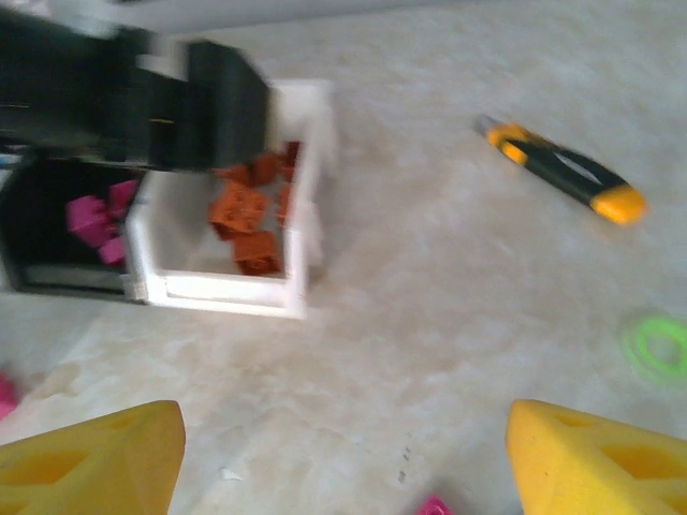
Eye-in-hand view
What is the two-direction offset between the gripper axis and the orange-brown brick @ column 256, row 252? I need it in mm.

left 65 and down 59

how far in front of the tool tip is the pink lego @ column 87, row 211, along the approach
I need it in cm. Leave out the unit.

26.8

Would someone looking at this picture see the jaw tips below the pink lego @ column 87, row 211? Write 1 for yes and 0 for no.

1

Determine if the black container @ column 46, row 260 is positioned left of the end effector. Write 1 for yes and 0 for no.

1

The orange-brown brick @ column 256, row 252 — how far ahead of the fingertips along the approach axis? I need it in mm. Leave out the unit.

219

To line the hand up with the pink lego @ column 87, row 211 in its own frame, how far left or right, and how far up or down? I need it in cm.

left 21.5 and down 4.3

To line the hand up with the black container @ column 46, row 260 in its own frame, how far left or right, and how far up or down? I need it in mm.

left 247 and down 78

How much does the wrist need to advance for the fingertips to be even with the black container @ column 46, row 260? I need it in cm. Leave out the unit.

24.6

